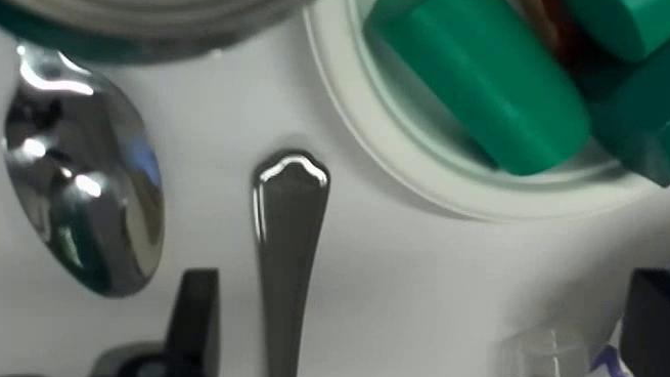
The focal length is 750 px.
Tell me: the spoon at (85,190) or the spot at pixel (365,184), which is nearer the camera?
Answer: the spoon at (85,190)
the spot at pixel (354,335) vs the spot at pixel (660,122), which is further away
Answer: the spot at pixel (354,335)
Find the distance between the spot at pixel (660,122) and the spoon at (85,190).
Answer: 15.0 cm
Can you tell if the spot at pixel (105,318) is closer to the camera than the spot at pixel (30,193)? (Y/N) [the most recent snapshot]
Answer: N
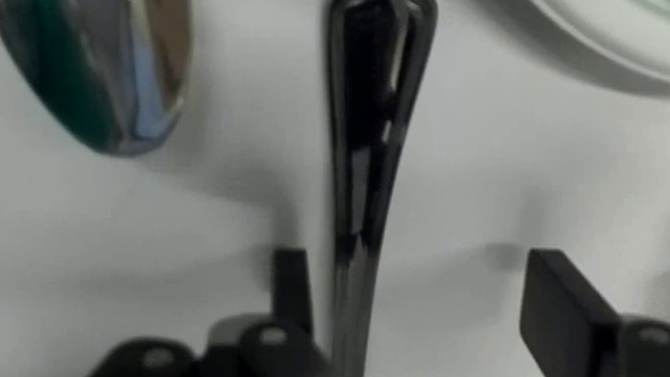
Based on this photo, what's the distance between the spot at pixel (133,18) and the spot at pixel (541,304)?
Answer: 10.1 cm
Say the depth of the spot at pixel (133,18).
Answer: 12.6 cm
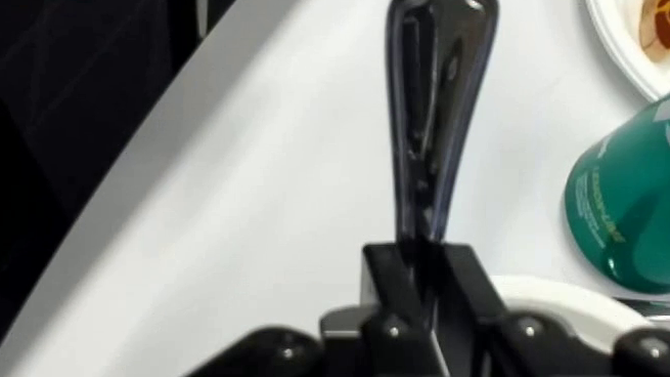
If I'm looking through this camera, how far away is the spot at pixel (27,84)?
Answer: 112.6 cm
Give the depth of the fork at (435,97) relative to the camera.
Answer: 15.8 cm
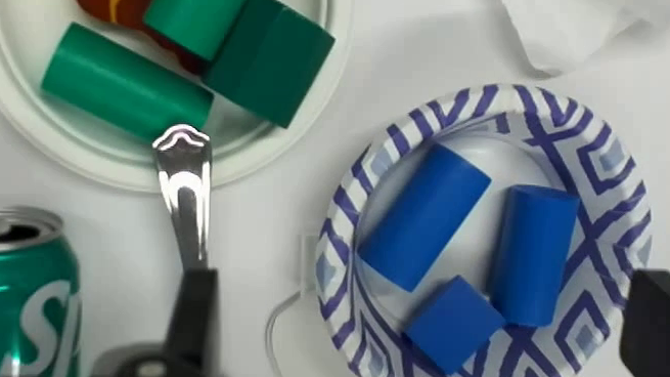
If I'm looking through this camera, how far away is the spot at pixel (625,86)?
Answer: 37.7 cm
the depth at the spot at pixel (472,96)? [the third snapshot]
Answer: 16.1 cm
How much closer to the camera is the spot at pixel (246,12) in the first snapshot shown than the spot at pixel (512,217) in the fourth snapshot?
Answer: 27.4 cm
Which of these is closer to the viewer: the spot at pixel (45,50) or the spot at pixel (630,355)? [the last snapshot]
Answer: the spot at pixel (630,355)
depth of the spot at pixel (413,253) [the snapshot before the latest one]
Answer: 16.8 cm
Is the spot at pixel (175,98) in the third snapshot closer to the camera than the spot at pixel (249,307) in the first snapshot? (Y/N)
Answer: N
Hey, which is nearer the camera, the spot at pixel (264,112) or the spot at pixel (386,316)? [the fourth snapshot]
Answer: the spot at pixel (264,112)
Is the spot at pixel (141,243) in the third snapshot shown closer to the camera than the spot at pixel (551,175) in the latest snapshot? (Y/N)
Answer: Y
